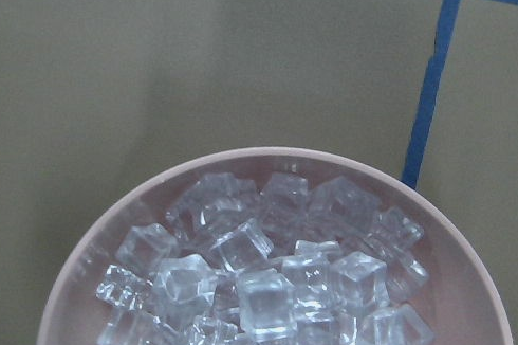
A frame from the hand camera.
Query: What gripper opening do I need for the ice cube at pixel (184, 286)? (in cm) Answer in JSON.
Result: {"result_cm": 3.4}
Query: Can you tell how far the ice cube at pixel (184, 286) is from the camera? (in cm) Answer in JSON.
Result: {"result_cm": 24.6}
